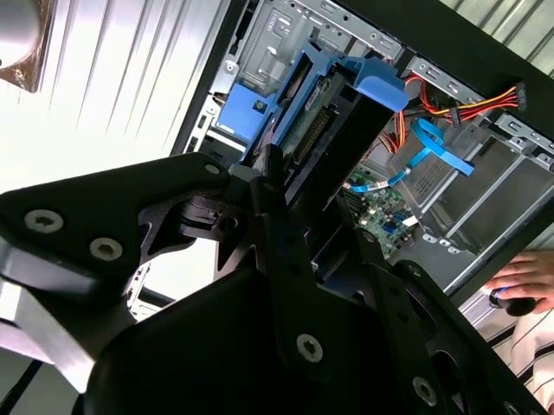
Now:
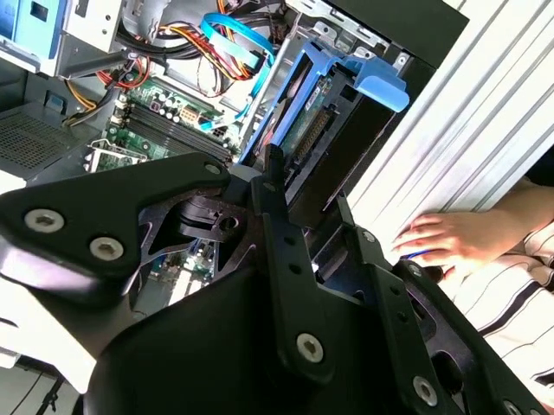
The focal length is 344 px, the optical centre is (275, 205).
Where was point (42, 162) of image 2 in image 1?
hidden
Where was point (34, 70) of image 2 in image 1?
hidden
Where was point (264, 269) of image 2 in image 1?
on the gripper
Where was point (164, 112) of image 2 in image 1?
hidden
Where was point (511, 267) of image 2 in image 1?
out of view
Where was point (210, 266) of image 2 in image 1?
hidden
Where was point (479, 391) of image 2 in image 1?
on the gripper
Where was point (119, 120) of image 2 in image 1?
hidden
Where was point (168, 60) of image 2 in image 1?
hidden
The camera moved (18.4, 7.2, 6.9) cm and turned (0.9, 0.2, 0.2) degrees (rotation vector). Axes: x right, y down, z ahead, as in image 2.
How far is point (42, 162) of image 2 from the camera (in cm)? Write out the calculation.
In image 1: hidden, so can't triangulate
Depth ≈ 33.9 cm
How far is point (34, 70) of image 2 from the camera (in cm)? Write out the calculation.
In image 1: hidden, so can't triangulate
Depth ≈ 25.1 cm
